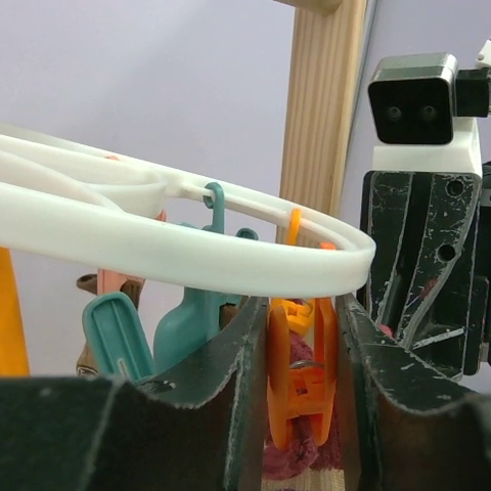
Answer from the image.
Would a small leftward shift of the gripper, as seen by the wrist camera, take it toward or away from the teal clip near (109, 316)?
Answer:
Toward.
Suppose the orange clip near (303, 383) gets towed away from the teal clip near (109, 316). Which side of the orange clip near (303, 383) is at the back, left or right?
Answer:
Left.
